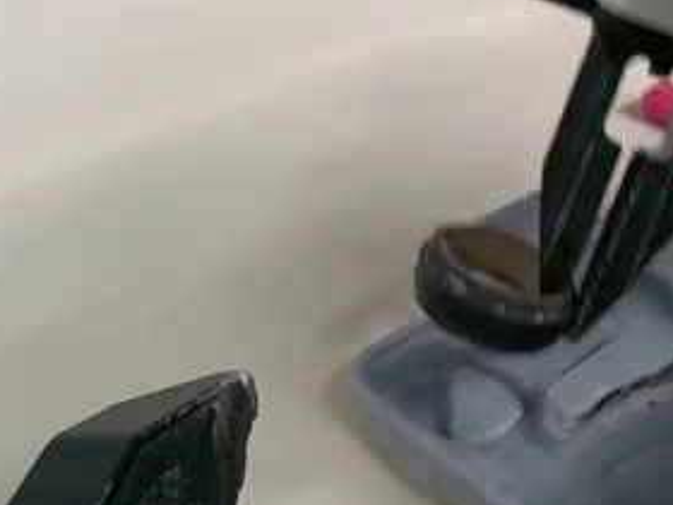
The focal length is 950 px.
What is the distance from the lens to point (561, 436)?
266mm

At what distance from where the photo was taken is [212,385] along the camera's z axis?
9.4 centimetres

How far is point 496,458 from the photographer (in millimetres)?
260

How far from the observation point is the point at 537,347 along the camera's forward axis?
22.0cm

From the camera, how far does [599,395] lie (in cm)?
27.5

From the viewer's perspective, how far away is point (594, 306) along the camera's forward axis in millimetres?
218

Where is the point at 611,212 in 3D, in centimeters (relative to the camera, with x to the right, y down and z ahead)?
(6.4, -0.9, 21.5)

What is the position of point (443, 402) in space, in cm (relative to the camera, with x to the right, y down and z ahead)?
(3.2, 4.4, 27.3)

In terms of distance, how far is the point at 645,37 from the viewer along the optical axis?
0.19 metres

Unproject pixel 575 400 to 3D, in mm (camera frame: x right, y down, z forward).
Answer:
(71, 44, 273)

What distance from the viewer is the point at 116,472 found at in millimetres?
72

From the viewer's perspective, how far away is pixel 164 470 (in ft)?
0.26
